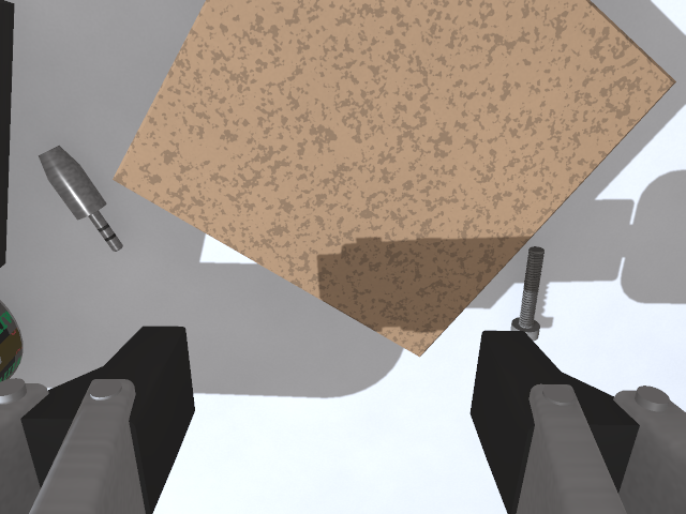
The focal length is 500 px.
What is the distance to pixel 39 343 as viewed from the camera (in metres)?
0.179

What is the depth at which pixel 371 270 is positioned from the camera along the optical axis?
0.136 metres

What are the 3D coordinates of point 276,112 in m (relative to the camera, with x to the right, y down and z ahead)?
(-0.016, -0.034, 0.117)

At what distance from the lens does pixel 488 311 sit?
178 millimetres

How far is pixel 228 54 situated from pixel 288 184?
3.3cm

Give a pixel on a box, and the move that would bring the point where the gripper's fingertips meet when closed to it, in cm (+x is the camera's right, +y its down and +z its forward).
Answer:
(387, 140), offset (1.3, -5.3, 1.4)

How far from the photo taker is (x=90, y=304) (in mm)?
172

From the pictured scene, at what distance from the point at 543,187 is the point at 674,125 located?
0.192 ft

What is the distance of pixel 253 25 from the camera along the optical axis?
4.29 inches

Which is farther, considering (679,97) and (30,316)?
(30,316)

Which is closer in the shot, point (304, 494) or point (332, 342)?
point (332, 342)

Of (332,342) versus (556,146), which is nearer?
(556,146)

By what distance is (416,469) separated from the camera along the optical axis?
0.697ft

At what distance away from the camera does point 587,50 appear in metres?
0.113

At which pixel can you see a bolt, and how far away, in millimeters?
(530, 295), 168 millimeters

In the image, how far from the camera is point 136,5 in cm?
13.3

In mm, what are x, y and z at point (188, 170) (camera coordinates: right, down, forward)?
(-38, -21, 123)

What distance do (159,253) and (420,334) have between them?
88mm

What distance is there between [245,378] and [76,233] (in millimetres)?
77

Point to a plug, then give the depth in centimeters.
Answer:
(77, 191), 14.5 centimeters
